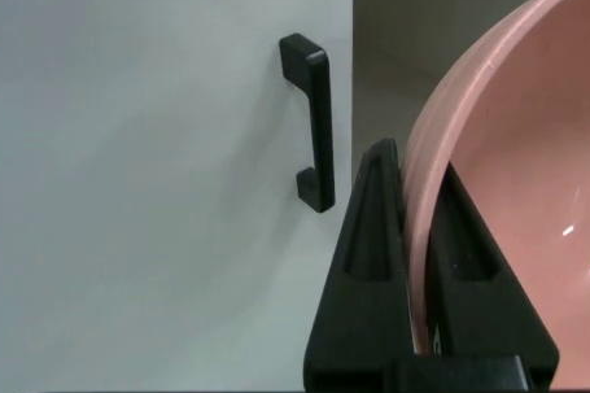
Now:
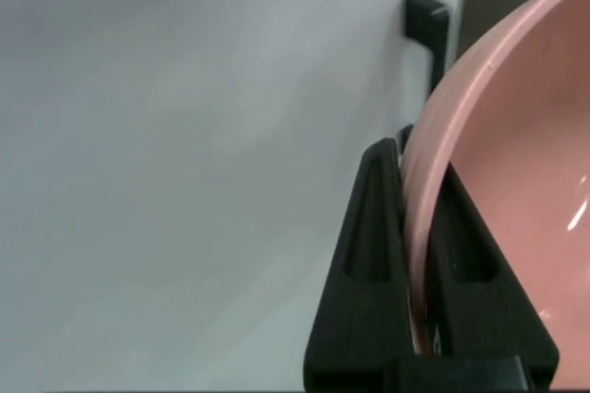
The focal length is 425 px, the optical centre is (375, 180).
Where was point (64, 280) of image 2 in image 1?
out of view
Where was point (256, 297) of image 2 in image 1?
[113, 369]
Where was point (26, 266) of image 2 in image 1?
out of view
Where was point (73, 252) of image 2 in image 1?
out of view
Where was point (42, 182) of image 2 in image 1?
out of view
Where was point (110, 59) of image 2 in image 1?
out of view
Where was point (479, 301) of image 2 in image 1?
on the gripper
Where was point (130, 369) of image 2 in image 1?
out of view
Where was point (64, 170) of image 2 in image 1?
out of view
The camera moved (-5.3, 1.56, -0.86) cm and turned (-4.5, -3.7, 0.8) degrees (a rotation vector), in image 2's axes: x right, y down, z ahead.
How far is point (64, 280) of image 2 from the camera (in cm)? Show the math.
Match in image 1: out of view, so can't triangulate
Estimated depth ≈ 15.5 cm
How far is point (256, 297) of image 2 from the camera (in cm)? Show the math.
Match in image 1: (113, 369)
Lens distortion: small
Without the rotation = (113, 369) rotated by (4.5, 3.7, -0.8) degrees = (159, 328)
Disparity in x = 159 - 256 = -97 px
Pixels from centre = 159 - 375 = -216 px
Depth = (focal length × move right - pixels from centre × move ahead) / disparity = (425 × (-5.3) - (-216) × (-0.86)) / (-97) = (-2252.5 - 185.76) / (-97) = -2438.26 / (-97) = 25.1 cm
